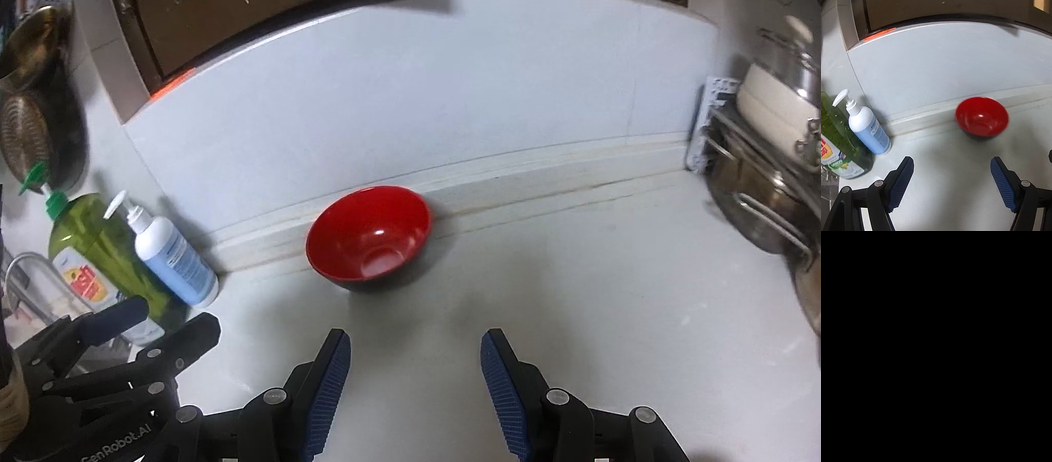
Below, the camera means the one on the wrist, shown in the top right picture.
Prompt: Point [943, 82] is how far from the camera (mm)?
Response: 278mm

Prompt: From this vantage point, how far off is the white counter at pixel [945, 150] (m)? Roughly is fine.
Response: 0.29m

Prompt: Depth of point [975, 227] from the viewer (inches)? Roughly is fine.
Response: 6in

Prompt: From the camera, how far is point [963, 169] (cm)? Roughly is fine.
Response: 25cm

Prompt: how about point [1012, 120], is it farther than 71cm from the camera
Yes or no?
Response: no

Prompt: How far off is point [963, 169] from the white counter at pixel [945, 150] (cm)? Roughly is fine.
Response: 6cm

